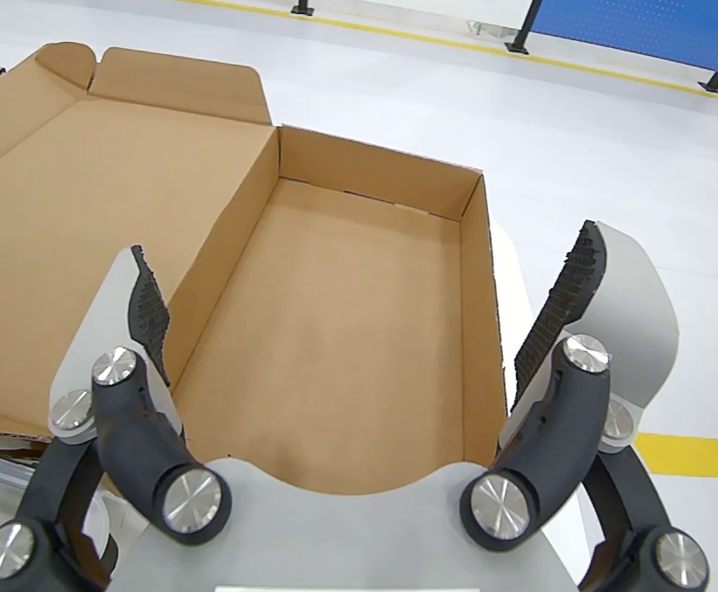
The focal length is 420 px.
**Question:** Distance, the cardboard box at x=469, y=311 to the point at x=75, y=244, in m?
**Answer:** Best guess: 0.288 m.

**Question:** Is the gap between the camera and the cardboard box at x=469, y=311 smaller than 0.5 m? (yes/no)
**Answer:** Yes.

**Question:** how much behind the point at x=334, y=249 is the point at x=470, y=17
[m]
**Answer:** 1.537 m, approximately.

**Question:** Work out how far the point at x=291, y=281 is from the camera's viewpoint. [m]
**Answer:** Looks like 0.362 m.

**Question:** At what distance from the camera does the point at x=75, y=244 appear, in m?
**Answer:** I'd say 0.286 m.

